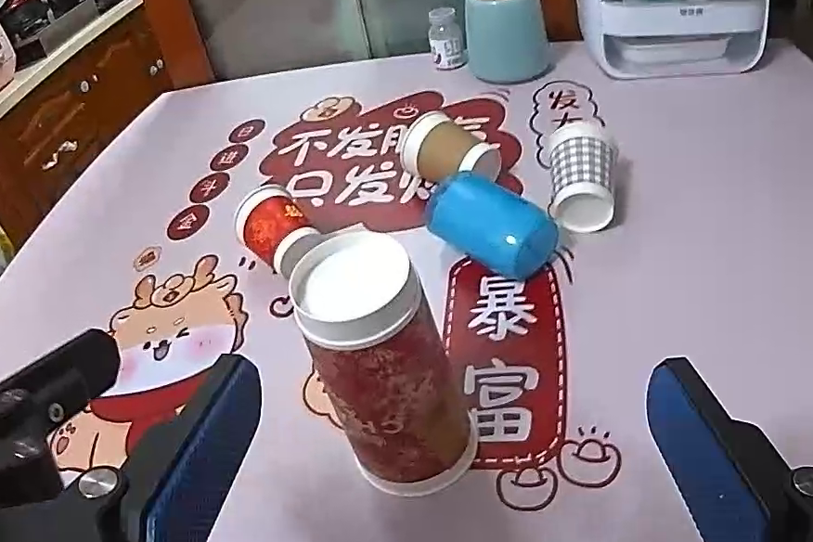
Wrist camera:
Explaining to a person looking back at the camera: is the red cup seen at column 359, row 300 on their left or right relative to the teal canister? Format: JSON
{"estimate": "right"}
From the camera's view, the red cup seen at column 359, row 300 is on which side of the teal canister: left or right? Format: JSON
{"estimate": "left"}
